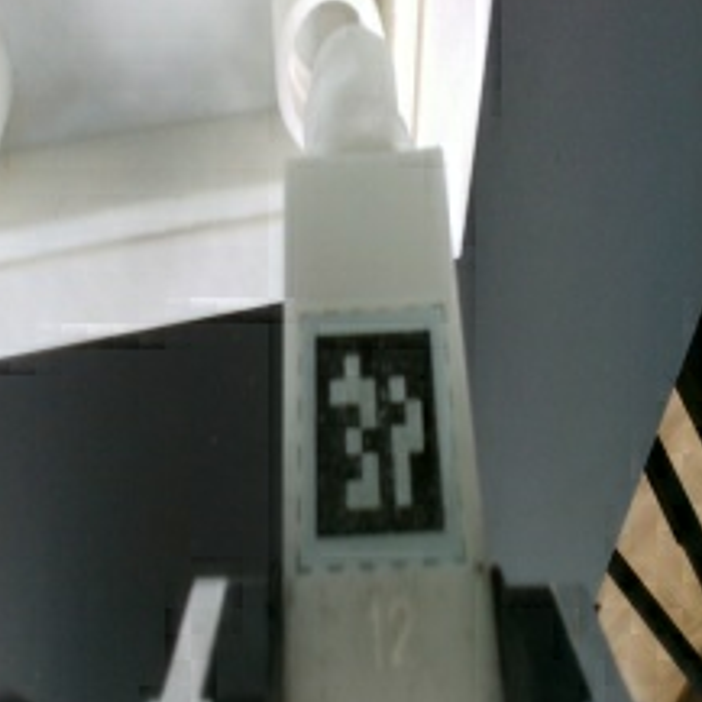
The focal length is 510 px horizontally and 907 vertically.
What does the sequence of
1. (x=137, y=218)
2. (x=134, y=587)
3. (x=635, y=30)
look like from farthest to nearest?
1. (x=134, y=587)
2. (x=635, y=30)
3. (x=137, y=218)

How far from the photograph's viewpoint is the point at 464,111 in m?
0.164

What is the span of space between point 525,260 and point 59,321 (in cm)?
18.9

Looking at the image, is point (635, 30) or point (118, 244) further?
point (635, 30)

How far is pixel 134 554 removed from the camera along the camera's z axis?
26.9 centimetres

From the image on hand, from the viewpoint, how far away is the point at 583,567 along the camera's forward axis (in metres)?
0.366

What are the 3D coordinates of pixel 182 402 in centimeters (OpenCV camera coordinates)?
(-7.7, 1.3, 23.4)

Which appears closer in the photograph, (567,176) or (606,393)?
(567,176)

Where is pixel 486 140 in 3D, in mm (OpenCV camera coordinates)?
(55, -48, 206)

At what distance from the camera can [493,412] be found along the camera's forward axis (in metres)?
0.276

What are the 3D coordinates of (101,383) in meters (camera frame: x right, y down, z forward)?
(-0.107, 0.008, 0.221)

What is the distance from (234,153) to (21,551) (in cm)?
17.5

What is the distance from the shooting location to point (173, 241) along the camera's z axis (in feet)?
0.542

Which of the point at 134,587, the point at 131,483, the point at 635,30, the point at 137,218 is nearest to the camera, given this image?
the point at 137,218

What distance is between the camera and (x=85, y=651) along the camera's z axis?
296 millimetres

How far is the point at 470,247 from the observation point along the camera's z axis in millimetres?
227

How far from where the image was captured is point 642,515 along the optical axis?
1.497m

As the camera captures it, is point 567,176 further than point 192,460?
No

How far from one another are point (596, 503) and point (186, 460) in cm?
25.5

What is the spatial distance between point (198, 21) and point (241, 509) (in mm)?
151

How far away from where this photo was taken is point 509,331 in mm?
253

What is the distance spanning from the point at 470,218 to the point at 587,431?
0.130 meters
